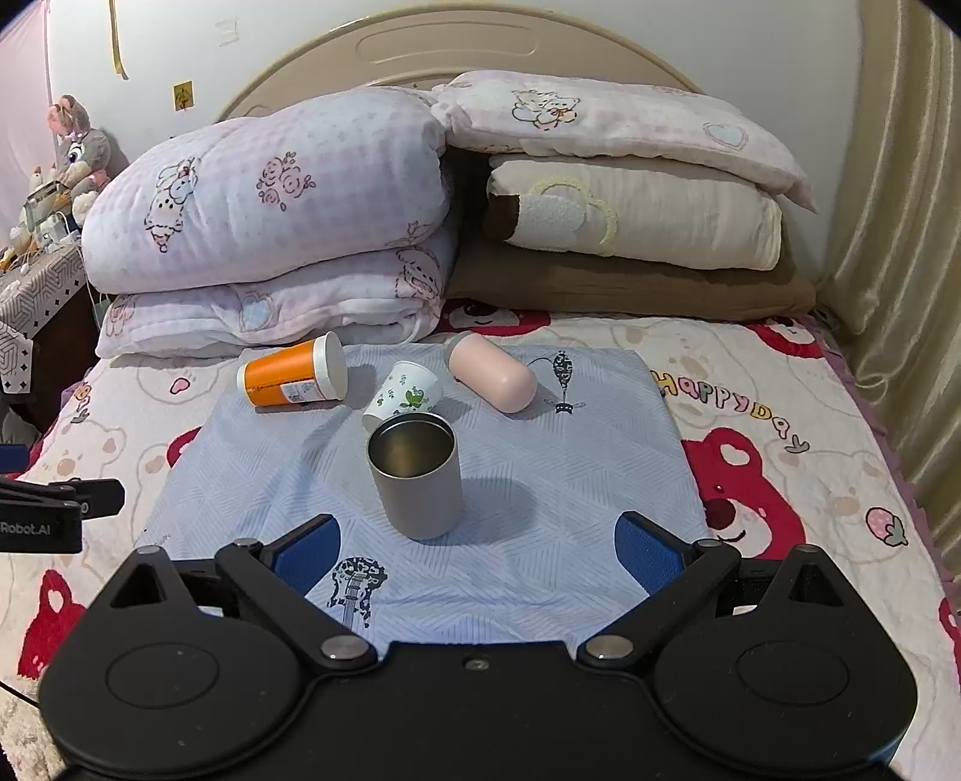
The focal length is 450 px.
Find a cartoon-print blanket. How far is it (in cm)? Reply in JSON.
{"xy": [142, 408], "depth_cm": 56.6}
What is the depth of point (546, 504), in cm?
43.6
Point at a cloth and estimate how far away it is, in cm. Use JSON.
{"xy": [528, 565], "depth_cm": 38.9}
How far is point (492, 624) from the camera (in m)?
0.346
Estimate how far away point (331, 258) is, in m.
0.573
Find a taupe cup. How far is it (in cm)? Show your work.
Position in the image: (412, 451)
Edge pixels: (401, 414), (439, 535)
Size in the image = √((439 - 401)² + (535 - 414)²) = 127 px
True size ≈ 11.4 cm
Depth = focal length · true size / size in the image = 450 · 11.4 / 127 = 40.4 cm
